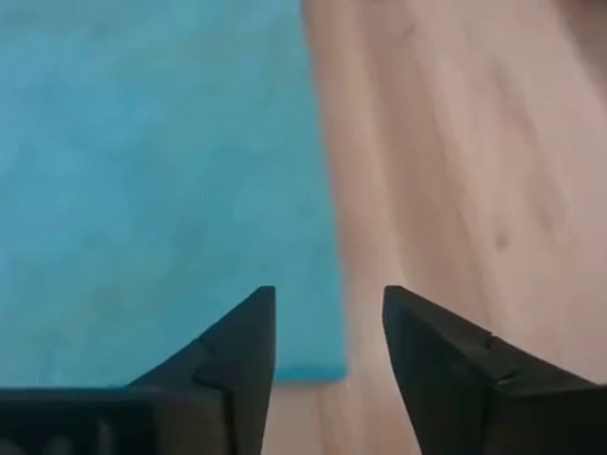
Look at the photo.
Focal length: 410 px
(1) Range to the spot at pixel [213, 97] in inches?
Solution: 8
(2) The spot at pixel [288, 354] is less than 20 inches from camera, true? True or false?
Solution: true
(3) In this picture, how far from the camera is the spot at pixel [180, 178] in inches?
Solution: 8
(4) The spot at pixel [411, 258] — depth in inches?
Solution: 7
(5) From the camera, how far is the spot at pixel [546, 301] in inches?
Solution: 7
